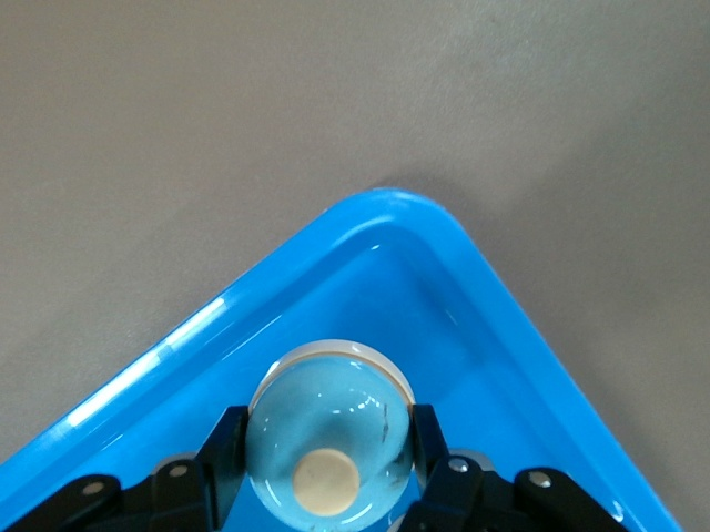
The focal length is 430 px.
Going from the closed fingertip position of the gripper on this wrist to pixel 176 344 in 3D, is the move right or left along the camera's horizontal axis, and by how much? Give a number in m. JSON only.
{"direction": "left", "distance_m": 0.063}

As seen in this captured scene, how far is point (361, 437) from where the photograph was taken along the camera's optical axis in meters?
0.13

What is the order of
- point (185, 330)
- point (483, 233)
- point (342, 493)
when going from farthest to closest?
point (483, 233) > point (185, 330) > point (342, 493)

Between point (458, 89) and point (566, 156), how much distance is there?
0.189ft

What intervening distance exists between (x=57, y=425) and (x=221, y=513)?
0.11 m

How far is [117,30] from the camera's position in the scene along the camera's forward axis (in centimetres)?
19.3

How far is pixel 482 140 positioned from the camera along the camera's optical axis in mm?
194

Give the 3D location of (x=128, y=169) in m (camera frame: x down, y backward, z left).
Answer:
(-0.047, -0.201, 0.108)

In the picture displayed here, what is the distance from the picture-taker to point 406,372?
0.21 m

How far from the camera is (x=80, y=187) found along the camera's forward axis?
20.3 centimetres

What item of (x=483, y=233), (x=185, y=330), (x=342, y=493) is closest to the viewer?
(x=342, y=493)

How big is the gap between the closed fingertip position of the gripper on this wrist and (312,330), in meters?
0.05

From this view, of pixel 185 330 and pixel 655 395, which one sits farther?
pixel 655 395

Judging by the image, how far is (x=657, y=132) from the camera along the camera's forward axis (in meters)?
0.19

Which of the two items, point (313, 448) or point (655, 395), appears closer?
point (313, 448)

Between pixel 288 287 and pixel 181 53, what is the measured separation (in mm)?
119

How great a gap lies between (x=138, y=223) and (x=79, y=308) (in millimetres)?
53

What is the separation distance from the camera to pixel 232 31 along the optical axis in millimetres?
191

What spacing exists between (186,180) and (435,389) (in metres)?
0.15

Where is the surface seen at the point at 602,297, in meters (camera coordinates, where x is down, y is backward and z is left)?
(0.014, -0.201, -0.116)

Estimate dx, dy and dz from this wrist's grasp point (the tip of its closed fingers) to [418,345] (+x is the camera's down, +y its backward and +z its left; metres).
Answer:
(-0.023, -0.041, -0.040)

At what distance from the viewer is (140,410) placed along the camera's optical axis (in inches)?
7.84

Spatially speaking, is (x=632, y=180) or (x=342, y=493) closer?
(x=342, y=493)

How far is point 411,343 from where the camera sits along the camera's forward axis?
20.5 centimetres

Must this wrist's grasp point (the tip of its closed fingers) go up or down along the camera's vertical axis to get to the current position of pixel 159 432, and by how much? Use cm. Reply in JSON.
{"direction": "down", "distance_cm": 2.4}

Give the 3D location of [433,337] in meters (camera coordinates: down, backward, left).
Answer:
(0.033, -0.204, -0.036)

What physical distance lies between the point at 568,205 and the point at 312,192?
0.12 meters
